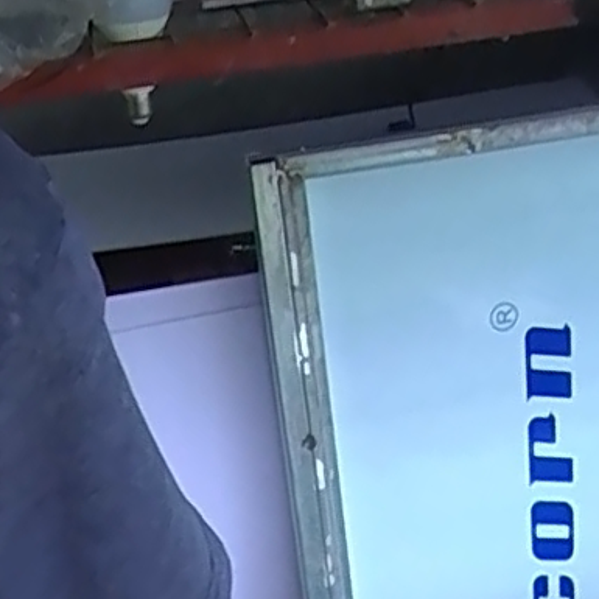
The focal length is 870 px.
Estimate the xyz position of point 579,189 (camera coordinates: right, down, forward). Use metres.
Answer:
(0.211, -0.084, 0.663)

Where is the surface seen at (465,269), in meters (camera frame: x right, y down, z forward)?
(0.136, -0.025, 0.719)

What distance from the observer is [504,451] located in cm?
81.2

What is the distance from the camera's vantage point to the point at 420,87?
23.73 inches

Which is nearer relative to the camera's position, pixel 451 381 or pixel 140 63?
pixel 140 63

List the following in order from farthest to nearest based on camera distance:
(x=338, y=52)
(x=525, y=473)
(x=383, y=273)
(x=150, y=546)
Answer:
(x=525, y=473)
(x=383, y=273)
(x=338, y=52)
(x=150, y=546)

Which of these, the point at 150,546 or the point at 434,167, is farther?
the point at 434,167

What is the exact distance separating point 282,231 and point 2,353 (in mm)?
465

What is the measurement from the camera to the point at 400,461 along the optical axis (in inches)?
33.80

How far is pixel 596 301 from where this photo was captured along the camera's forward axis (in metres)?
0.73

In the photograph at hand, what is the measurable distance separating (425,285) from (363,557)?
33.2 cm

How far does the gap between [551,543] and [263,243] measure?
42.2cm

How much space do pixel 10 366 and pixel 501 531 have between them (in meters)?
0.73

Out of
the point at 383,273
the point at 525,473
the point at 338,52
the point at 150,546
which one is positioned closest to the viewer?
the point at 150,546

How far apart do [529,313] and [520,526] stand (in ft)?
0.75

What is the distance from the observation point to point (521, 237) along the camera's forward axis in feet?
2.25

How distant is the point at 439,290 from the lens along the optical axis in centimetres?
74.0

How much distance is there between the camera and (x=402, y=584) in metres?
0.90

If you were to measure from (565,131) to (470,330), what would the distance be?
188 millimetres

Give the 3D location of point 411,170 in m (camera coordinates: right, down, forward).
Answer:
(0.084, -0.097, 0.653)

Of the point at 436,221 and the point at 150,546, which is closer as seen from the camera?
the point at 150,546

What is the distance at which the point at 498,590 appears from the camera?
875 mm

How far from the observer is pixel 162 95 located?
2.175 feet
